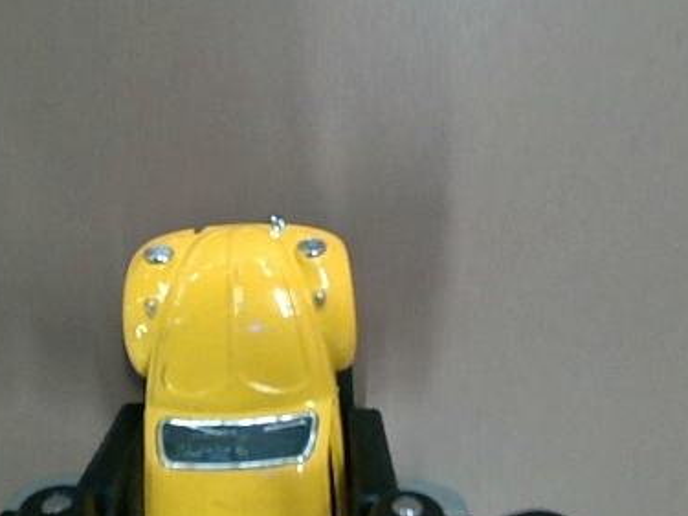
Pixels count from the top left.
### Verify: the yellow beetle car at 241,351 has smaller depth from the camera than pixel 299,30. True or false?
True

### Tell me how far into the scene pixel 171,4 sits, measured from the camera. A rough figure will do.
About 15 cm

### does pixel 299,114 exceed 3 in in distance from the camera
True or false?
True

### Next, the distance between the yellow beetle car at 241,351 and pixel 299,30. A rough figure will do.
About 7 cm

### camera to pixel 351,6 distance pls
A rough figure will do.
About 15 cm

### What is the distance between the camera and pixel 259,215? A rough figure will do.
About 16 cm

